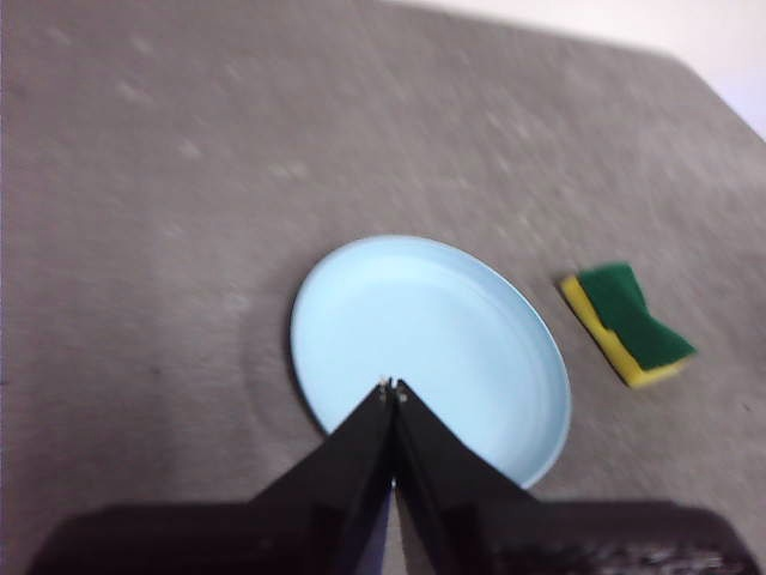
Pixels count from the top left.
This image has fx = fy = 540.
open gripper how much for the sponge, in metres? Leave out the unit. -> 0.048
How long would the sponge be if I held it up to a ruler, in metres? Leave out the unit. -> 0.106
